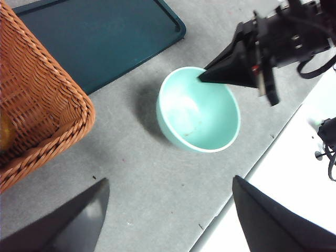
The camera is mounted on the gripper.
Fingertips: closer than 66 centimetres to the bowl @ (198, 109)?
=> Yes.
